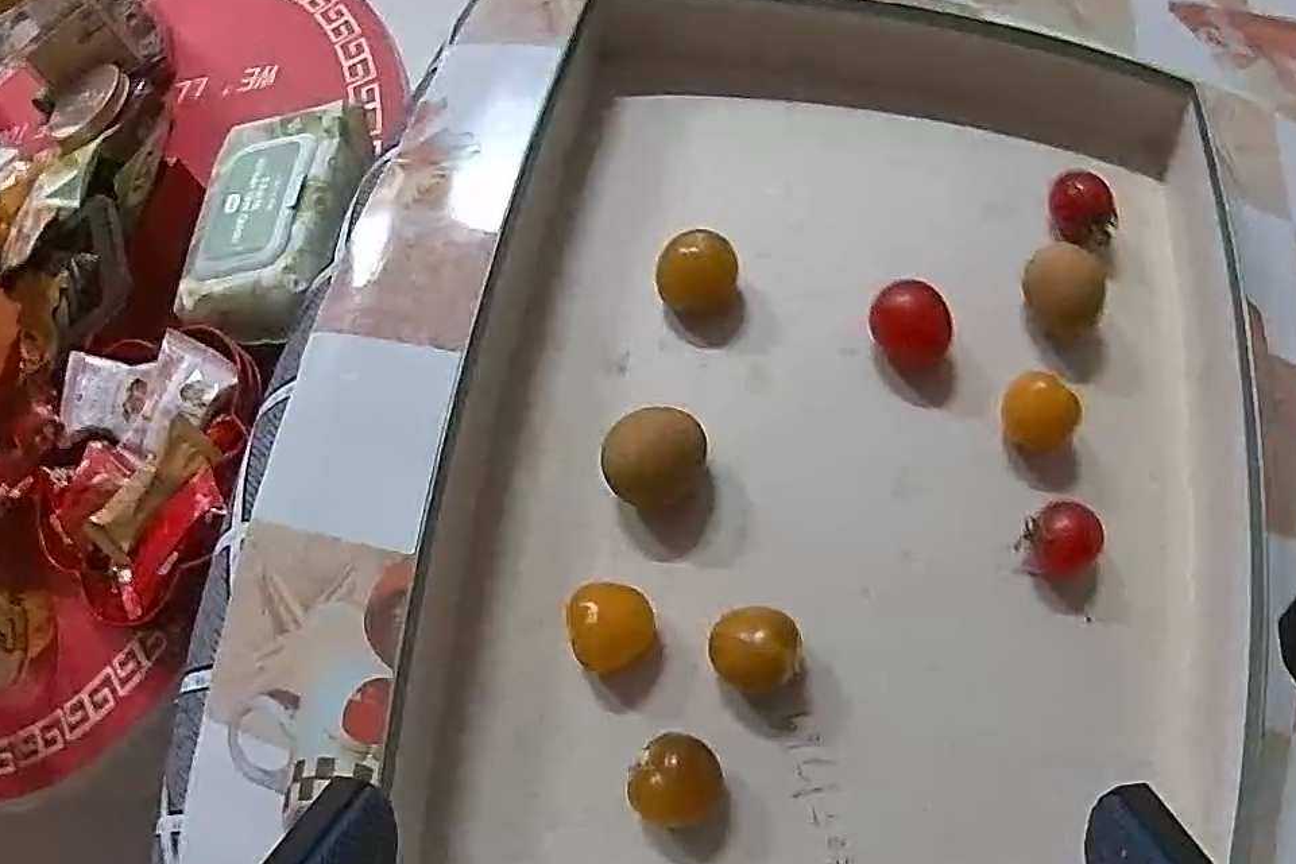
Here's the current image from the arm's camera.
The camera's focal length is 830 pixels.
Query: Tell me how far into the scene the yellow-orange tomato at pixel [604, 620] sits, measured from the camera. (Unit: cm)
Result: around 19.6 centimetres
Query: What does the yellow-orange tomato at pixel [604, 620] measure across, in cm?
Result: around 2.1 centimetres
